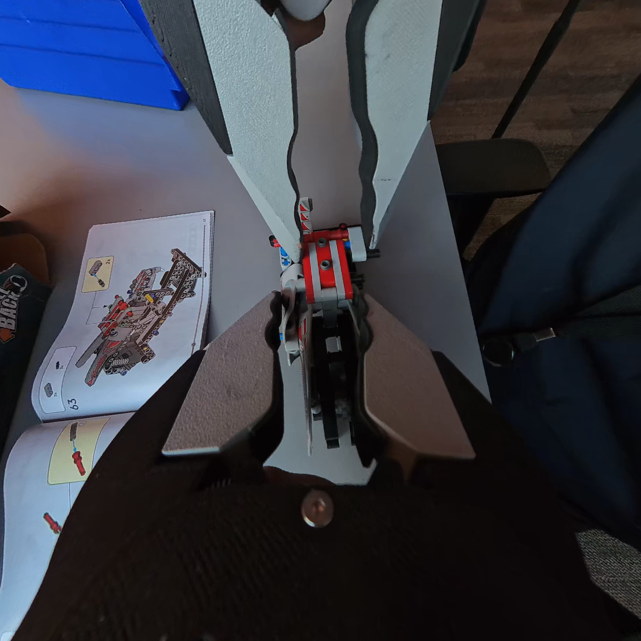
Query: What's the camera's distance to the partly built lego model at (324, 274)?
Result: ~144 mm
Query: distance from camera to the spot at pixel (294, 187)?
Result: ~113 mm
Query: Judging by depth only, is the spot at pixel (405, 298) nearer to the viewer than the grey table at (104, 166)? Answer yes or no.
Result: Yes
Query: How far is the grey table at (104, 166) to the spot at pixel (497, 339)?
Result: ~464 mm
